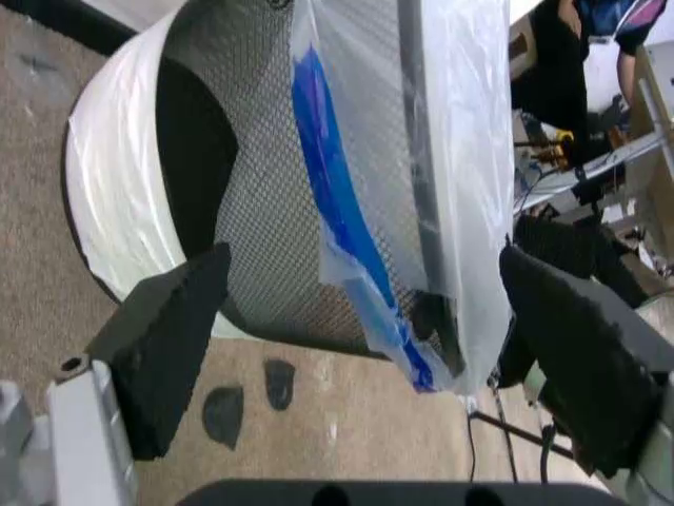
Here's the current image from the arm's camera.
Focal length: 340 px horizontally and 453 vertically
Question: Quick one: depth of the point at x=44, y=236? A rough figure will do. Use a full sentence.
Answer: From where the picture was taken, the point at x=44, y=236 is about 380 millimetres away.

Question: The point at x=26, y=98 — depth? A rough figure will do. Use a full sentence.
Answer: As far as I can tell, the point at x=26, y=98 is 401 millimetres from the camera.

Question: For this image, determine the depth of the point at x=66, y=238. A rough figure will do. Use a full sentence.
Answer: From the lens, the point at x=66, y=238 is about 395 millimetres away.

